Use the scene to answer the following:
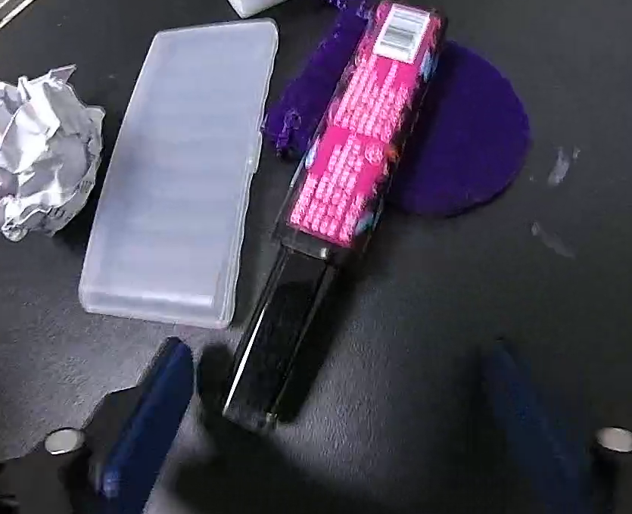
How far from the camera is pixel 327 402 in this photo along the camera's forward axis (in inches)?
4.74

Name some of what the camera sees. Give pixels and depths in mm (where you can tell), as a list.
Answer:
- crumpled white paper ball (26, 158): 107 mm
- long pink-and-black carton (336, 176): 111 mm
- flat purple mesh pouch (456, 138)

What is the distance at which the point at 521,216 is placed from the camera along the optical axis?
0.426 ft

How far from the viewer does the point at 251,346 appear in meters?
0.11

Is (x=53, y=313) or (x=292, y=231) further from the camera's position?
(x=53, y=313)

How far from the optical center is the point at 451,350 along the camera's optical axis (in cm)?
12.1

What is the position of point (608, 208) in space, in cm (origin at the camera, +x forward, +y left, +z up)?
(12.7, -9.4, 1.4)

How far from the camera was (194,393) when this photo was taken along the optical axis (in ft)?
0.41

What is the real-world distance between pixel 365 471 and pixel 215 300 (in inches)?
2.41

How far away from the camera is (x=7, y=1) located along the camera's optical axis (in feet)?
0.64

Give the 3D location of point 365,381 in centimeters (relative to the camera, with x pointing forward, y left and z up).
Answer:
(12.1, -1.3, -3.4)

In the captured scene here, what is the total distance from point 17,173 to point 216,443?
0.09 metres

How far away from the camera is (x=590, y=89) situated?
0.14m

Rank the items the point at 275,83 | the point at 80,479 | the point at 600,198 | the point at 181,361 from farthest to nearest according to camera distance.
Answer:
the point at 275,83 > the point at 600,198 > the point at 181,361 > the point at 80,479

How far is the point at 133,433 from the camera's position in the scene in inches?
3.08

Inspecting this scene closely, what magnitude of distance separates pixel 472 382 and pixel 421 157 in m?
0.07

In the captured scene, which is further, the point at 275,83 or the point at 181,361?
the point at 275,83

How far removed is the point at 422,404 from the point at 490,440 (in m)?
0.02
